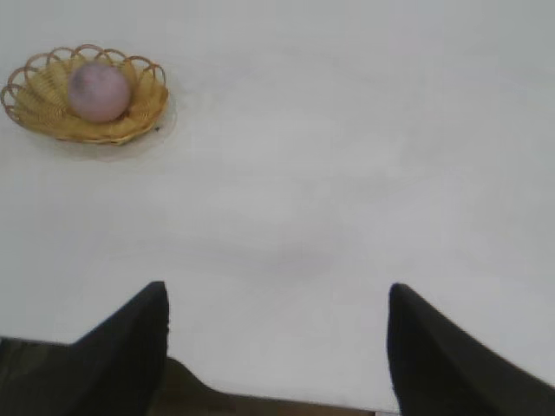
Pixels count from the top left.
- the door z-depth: no door in view
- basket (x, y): (x=35, y=105)
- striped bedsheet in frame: no
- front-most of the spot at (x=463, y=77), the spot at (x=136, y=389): the spot at (x=136, y=389)
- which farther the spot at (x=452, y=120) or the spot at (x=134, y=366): the spot at (x=452, y=120)
